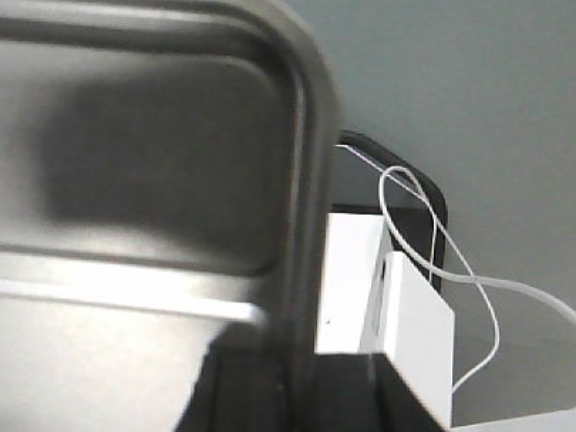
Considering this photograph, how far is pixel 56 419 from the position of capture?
5.45 inches

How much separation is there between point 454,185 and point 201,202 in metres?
0.879

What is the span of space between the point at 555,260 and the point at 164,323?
2.968 ft

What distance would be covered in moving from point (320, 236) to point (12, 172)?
0.181 ft

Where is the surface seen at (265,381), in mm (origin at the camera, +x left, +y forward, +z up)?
(3, 107, -25)

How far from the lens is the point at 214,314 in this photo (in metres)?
0.139

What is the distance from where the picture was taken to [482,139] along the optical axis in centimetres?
96.3

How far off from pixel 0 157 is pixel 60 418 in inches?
2.07

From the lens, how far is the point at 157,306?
135 mm

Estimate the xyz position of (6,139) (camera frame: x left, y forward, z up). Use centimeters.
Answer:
(4.9, 12.4, 1.3)

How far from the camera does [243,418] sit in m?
0.099

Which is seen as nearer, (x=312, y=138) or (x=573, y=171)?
(x=312, y=138)

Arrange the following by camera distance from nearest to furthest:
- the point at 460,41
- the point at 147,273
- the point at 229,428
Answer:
the point at 229,428 < the point at 147,273 < the point at 460,41

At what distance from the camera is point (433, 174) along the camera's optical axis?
3.191ft

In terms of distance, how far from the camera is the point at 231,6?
115mm

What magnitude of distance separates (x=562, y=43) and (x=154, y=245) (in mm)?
924

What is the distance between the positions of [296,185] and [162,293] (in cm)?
3.3

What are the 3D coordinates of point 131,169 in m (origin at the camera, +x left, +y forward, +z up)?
(0.028, 0.125, 0.008)

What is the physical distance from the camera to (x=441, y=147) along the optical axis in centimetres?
97.2

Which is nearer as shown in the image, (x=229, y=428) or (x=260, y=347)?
(x=229, y=428)

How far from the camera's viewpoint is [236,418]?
0.099 meters

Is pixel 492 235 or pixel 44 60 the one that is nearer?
pixel 44 60

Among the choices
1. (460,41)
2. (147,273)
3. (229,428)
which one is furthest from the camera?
(460,41)
